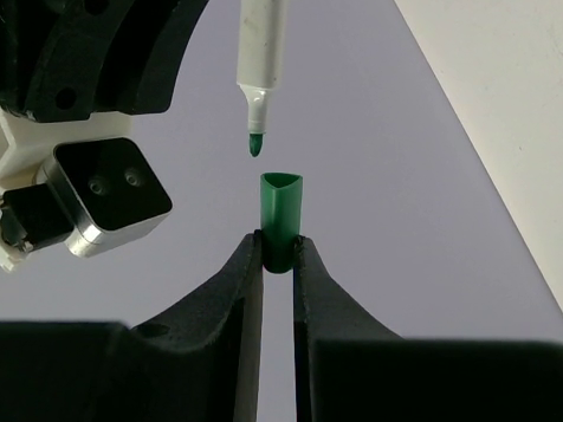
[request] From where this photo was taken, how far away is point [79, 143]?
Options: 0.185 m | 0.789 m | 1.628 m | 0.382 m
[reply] 0.185 m
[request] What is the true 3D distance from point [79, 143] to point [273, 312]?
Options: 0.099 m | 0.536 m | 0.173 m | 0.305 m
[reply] 0.536 m
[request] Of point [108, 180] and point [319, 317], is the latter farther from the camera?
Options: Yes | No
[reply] No
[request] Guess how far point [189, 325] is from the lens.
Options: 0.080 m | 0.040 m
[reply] 0.080 m
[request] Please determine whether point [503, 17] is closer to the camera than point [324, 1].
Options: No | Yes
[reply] Yes
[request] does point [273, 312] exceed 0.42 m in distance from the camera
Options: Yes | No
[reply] Yes
